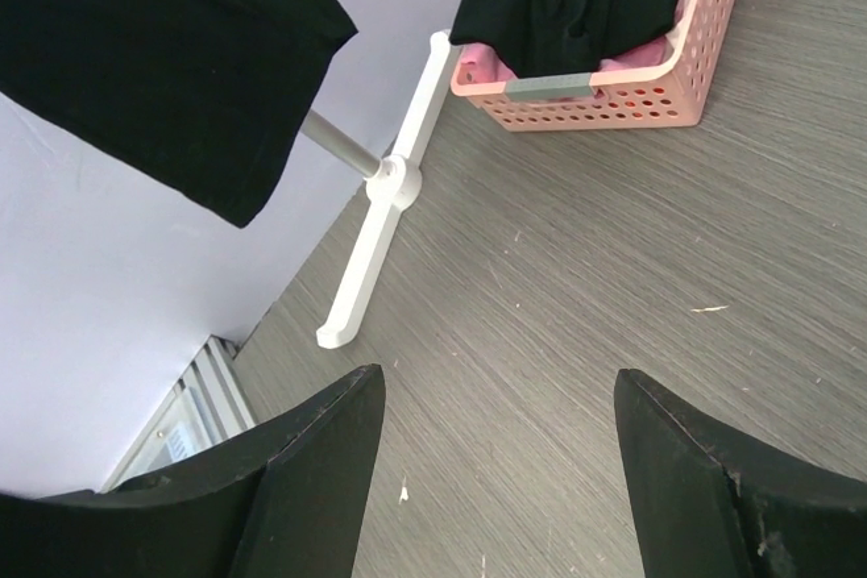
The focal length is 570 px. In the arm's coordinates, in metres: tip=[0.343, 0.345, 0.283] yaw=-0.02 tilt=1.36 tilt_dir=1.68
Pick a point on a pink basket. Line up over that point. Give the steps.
Pink basket: at (635, 98)
Where the gripper would land: (721, 501)
Gap right in the picture ≈ -0.004 m
Gap up in the picture ≈ 0.287 m
Picture right, in the arm's axes = (cos(yaw), sin(yaw)) = (cos(-0.02), sin(-0.02)) = (1.000, -0.020)
Picture up, in the arm's axes = (-sin(yaw), cos(yaw)) = (0.020, 1.000)
Move = gap right × picture right + gap up × picture up = -0.004 × (1.000, -0.020) + 0.287 × (0.020, 1.000) = (0.002, 0.287) m
Goal = tip + move = (0.343, 0.345) + (0.002, 0.287) = (0.345, 0.632) m
Distance to move = √(0.002² + 0.287²) = 0.287 m
Already lined up (within 0.02 m)? 0.287 ≥ 0.02, so no
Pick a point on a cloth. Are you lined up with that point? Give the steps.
Cloth: at (174, 74)
Where the gripper would land: (721, 501)
Gap right in the picture ≈ -0.199 m
Gap up in the picture ≈ 0.208 m
Picture right, in the arm's axes = (cos(yaw), sin(yaw)) = (cos(-0.02), sin(-0.02)) = (1.000, -0.020)
Picture up, in the arm's axes = (-sin(yaw), cos(yaw)) = (0.020, 1.000)
Move = gap right × picture right + gap up × picture up = -0.199 × (1.000, -0.020) + 0.208 × (0.020, 1.000) = (-0.195, 0.212) m
Goal = tip + move = (0.343, 0.345) + (-0.195, 0.212) = (0.148, 0.557) m
Distance to move = √((-0.195)² + 0.212²) = 0.288 m
Lined up (within 0.02 m)? 0.288 ≥ 0.02, so no
